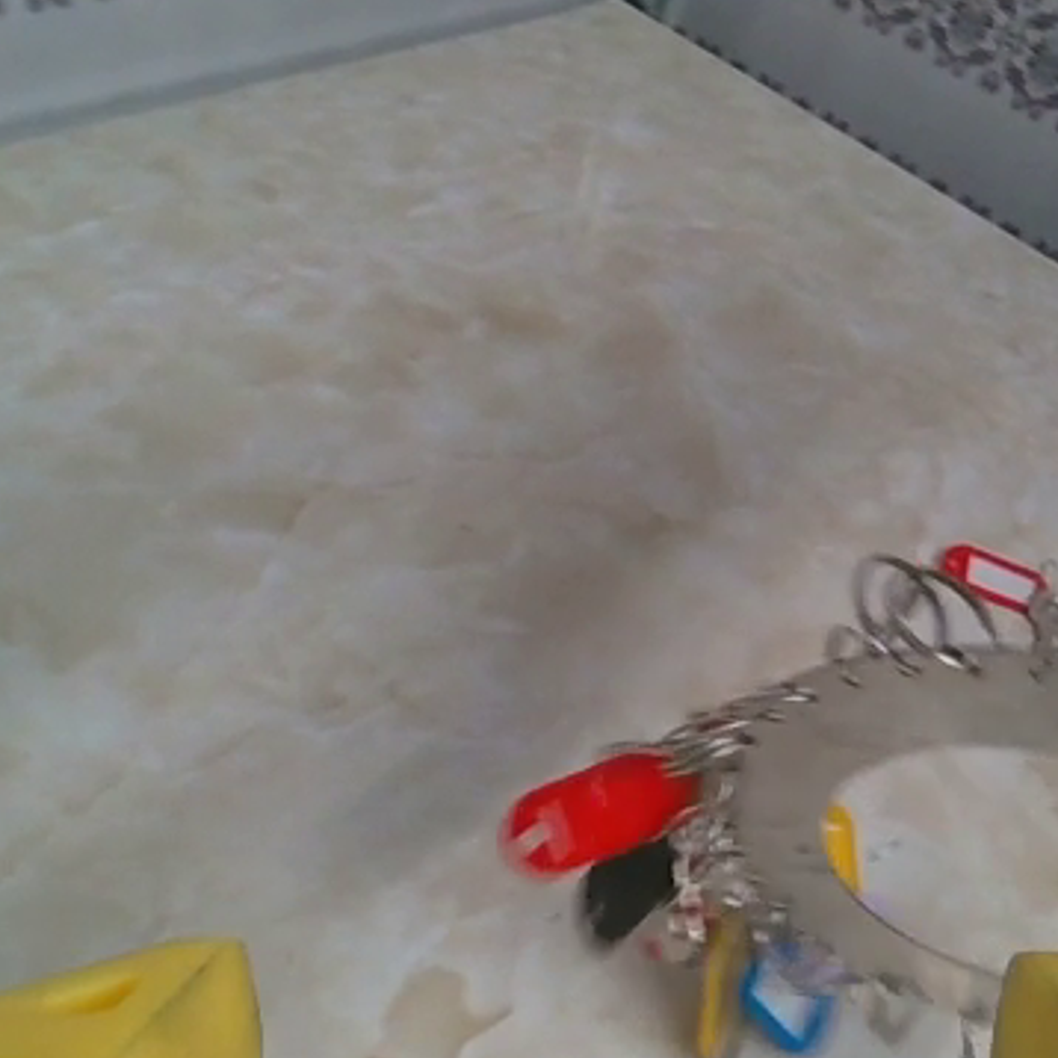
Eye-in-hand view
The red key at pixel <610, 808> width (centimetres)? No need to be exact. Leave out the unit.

2

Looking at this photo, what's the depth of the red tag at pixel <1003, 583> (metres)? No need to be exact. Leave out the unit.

0.48

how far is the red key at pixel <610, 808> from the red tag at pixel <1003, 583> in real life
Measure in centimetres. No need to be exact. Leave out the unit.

28

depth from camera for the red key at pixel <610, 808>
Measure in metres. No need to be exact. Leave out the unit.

0.25

